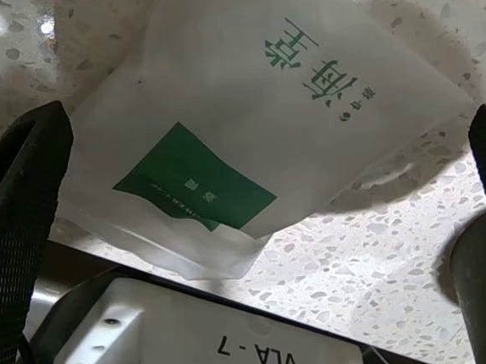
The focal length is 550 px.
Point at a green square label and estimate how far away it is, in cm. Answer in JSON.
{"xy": [196, 181], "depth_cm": 13.1}
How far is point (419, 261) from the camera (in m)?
0.19
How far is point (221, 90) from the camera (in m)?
0.12
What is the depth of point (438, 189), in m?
0.16
